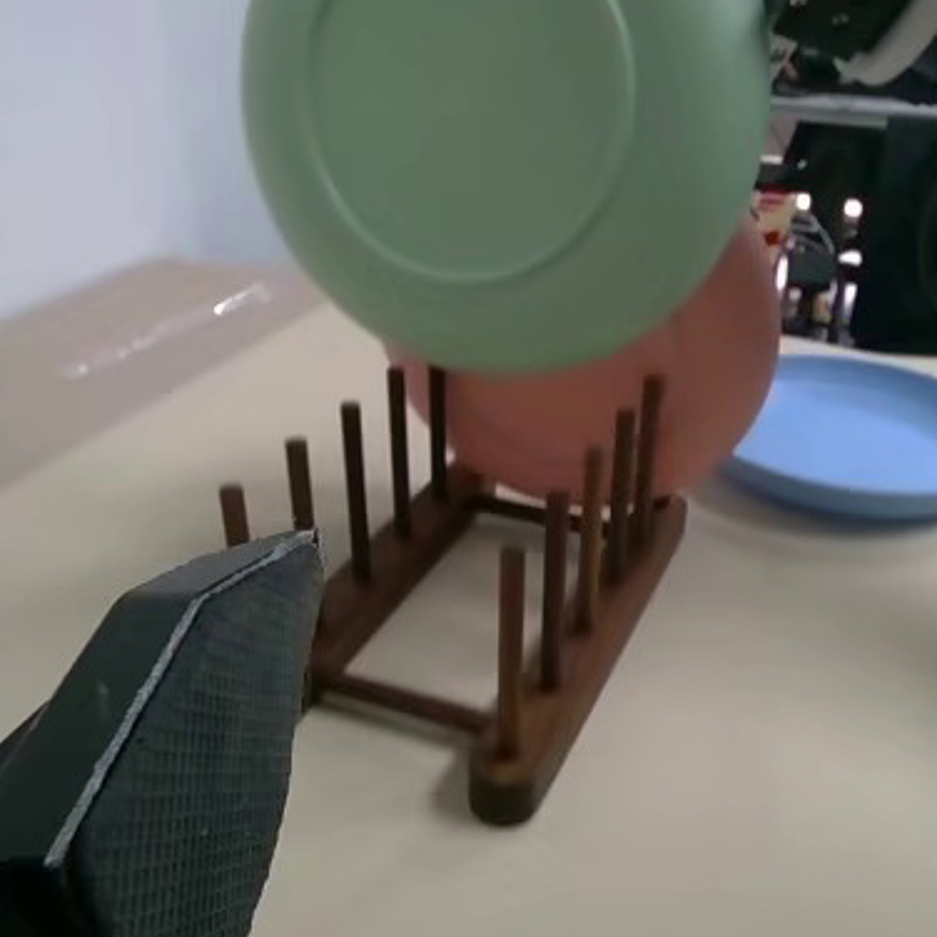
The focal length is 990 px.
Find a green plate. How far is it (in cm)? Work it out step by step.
Position in the image: (507, 73)
Opposite edges: (247, 123), (766, 123)
Apparent span = 766 − 247 = 519 px
Real span ≈ 16.1 cm
Distance = focal length × real span ÷ apparent span = 990 × 16.1 ÷ 519 = 30.7 cm
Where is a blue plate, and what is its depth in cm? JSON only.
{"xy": [856, 437], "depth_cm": 58.3}
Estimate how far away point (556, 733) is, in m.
0.323
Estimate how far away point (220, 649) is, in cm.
7.6
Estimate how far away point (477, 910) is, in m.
0.280
